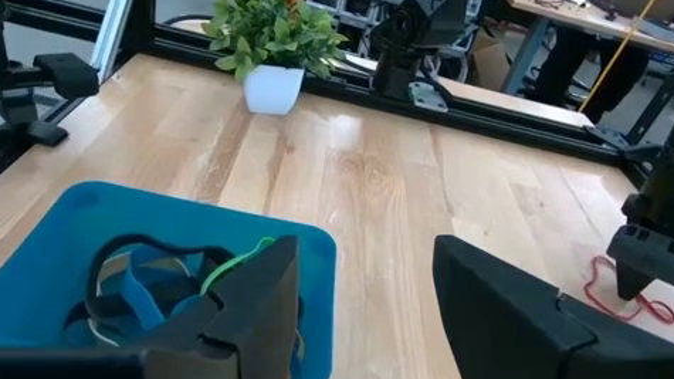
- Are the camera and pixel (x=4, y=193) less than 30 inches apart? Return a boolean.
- True
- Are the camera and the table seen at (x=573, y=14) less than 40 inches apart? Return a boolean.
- False
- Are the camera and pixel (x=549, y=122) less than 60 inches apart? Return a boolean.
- True
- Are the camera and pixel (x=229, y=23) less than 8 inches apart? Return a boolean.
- False
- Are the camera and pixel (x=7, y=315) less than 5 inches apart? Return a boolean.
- False
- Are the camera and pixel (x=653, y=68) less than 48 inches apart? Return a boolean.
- False
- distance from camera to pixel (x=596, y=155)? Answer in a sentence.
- From the look of it, pixel (x=596, y=155) is 26.8 inches from the camera.
